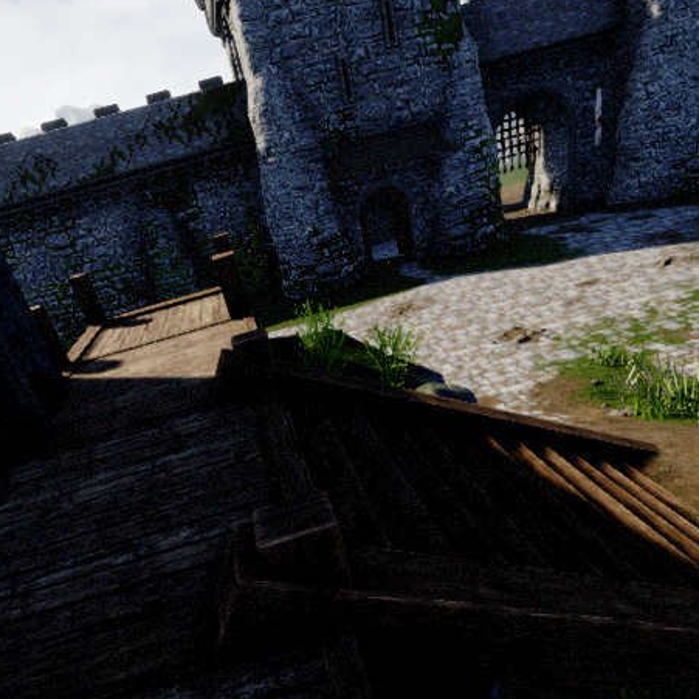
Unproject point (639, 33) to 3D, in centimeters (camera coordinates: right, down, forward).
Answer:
(1436, -1576, 2898)

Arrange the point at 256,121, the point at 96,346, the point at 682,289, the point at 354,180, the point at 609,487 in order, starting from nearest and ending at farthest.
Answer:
the point at 609,487
the point at 96,346
the point at 682,289
the point at 256,121
the point at 354,180

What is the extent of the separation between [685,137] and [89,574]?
1320 inches

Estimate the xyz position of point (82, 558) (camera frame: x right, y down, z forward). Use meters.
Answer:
(-1.79, 1.40, 3.01)

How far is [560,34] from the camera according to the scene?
2907 cm

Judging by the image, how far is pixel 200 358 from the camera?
20.9 feet

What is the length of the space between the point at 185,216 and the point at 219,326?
21525 mm

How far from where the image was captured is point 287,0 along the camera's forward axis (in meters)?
22.7

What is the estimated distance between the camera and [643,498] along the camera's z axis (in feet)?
17.7

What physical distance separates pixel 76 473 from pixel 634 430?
7.89 m

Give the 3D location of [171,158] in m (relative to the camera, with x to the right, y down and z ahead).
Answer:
(-9.15, -9.55, 25.38)

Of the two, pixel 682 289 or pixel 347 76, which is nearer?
pixel 682 289

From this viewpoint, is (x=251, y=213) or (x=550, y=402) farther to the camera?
(x=251, y=213)

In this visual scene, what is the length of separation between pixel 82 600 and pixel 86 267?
27.4 m

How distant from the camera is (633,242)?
22.3m

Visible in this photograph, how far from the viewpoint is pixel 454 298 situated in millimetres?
19564

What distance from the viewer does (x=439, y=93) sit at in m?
25.5

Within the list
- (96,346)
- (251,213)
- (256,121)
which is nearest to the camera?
(96,346)

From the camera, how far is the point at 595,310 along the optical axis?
15779 millimetres

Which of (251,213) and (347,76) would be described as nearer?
(347,76)

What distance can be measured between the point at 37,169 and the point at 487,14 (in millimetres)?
23670

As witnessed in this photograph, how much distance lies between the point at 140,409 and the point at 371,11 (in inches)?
953

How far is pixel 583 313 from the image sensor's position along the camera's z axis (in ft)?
51.7
